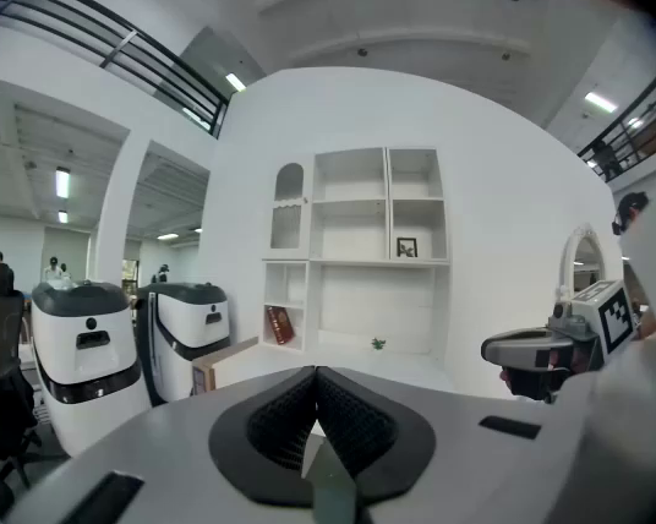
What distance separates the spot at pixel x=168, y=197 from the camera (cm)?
258.9 cm
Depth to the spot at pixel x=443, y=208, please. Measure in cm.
83.6 cm
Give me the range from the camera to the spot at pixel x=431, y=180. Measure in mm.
1000 mm
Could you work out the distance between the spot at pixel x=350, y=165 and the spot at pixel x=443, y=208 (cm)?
62.2 cm
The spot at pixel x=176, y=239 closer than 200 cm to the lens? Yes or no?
No
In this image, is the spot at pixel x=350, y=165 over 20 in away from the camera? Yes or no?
Yes
